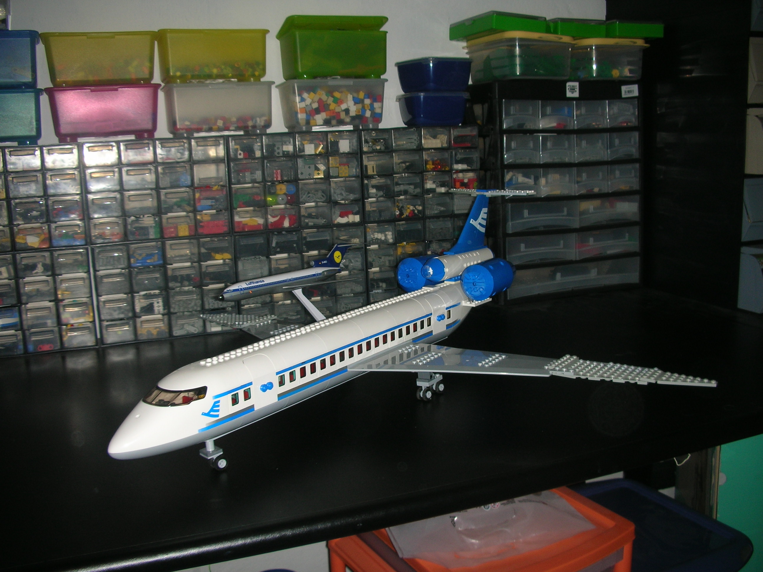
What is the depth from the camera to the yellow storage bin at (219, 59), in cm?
126.2
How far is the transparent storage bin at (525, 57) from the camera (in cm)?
143.4
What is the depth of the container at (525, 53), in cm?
143.4
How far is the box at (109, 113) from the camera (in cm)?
121.2
